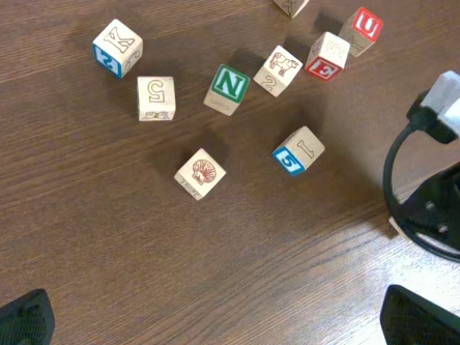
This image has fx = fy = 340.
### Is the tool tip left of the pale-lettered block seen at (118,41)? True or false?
false

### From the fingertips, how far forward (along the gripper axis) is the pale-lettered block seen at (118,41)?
Around 23.7 cm to go.

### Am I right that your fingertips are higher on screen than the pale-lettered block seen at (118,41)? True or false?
False.

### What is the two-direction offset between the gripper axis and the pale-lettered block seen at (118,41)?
Move the gripper 8.5 cm to the left and 5.8 cm up.

